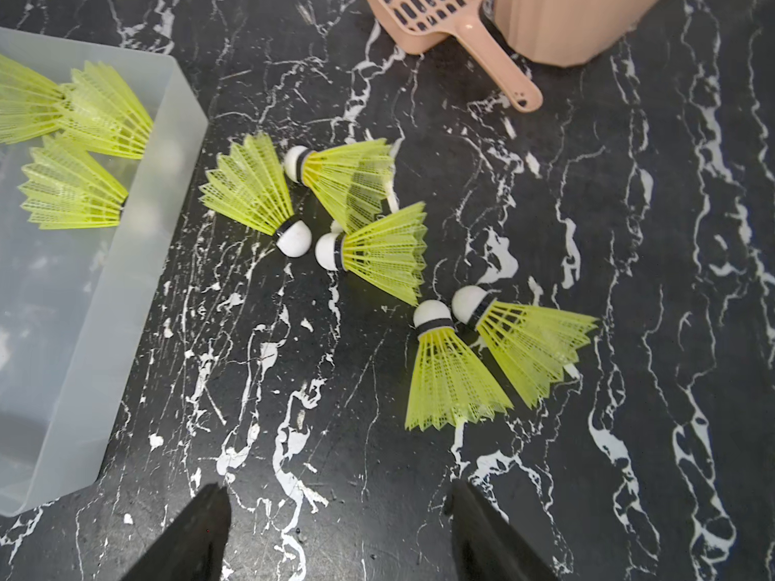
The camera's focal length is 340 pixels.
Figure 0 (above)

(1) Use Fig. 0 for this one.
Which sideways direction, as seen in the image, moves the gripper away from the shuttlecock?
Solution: Right.
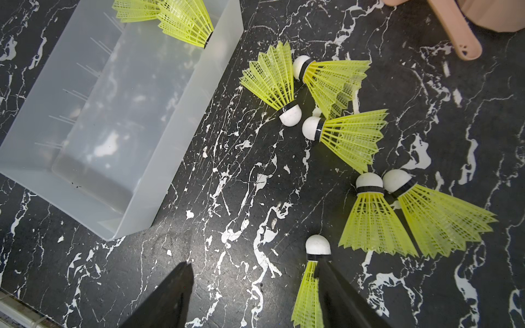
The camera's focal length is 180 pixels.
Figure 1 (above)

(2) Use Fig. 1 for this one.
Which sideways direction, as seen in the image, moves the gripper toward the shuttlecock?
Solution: Right.
